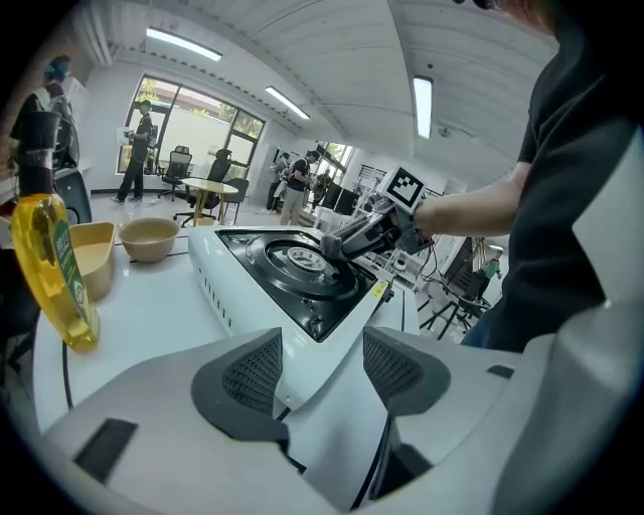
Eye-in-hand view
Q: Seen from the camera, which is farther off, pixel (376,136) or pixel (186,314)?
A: I think pixel (376,136).
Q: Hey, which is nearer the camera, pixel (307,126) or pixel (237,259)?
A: Pixel (237,259) is closest.
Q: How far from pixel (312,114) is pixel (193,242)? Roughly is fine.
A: Close to 4.7 meters.
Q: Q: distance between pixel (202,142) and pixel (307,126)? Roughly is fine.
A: Around 3.2 meters, point to point.
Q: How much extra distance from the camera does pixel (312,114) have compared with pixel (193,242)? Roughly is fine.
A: 2.9 meters behind.
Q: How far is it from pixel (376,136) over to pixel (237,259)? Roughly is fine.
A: Around 4.6 meters.
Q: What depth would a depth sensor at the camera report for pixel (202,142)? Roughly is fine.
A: Roughly 2.8 meters.
